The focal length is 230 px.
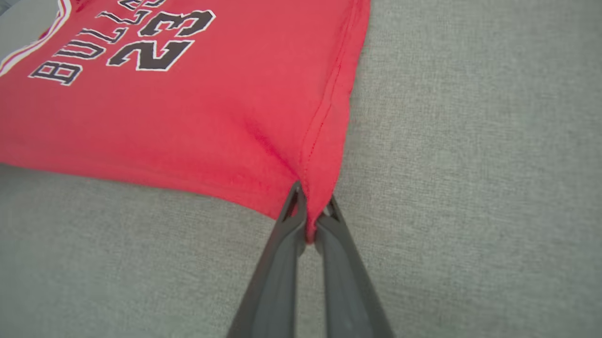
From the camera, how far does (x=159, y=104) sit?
0.556ft

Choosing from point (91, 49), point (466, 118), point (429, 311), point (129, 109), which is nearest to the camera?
point (429, 311)

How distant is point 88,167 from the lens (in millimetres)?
172

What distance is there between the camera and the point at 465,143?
0.145 meters

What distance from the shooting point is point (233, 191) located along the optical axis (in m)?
0.150

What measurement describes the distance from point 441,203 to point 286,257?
0.364 feet

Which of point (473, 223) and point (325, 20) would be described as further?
point (325, 20)

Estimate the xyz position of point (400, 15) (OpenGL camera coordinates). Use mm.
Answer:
(82, 128, -190)

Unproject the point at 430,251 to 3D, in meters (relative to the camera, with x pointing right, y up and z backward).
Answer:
(0.073, -0.047, -0.129)

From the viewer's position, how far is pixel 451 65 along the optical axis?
0.165m

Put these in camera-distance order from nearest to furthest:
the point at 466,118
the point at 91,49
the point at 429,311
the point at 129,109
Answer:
1. the point at 429,311
2. the point at 466,118
3. the point at 129,109
4. the point at 91,49

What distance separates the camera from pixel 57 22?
0.256 meters

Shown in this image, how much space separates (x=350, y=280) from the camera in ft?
0.198

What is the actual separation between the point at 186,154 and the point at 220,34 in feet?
0.365

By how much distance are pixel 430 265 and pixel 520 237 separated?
52 mm

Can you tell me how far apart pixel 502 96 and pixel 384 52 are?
0.086 m

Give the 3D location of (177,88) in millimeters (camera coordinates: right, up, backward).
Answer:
(-93, 60, -173)

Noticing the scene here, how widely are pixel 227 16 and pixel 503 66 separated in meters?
0.223

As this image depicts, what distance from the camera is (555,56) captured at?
0.520ft

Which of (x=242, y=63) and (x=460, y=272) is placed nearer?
(x=460, y=272)

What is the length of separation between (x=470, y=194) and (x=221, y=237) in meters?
0.154

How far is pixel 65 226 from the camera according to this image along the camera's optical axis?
0.573 ft

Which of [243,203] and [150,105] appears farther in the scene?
[150,105]
